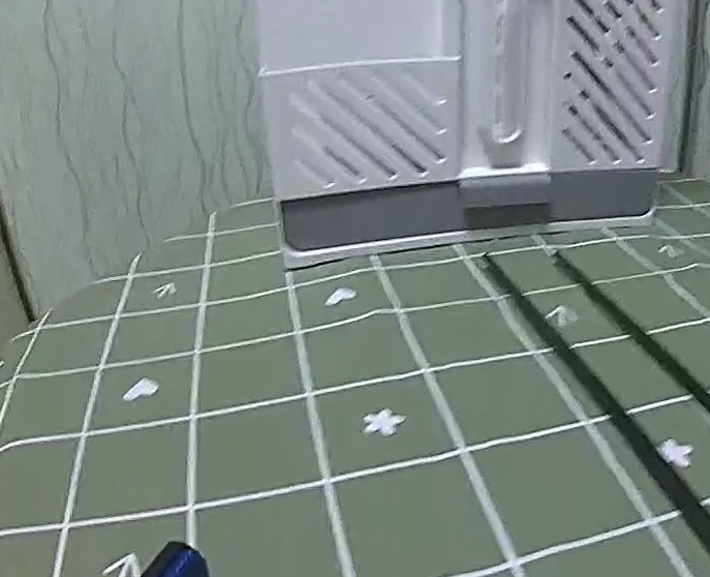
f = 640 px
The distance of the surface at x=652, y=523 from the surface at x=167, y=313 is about 25.5 cm.
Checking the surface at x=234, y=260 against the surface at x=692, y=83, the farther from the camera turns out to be the surface at x=692, y=83.
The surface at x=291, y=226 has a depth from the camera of 35.1 cm.
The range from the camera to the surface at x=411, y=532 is 18.6 cm.
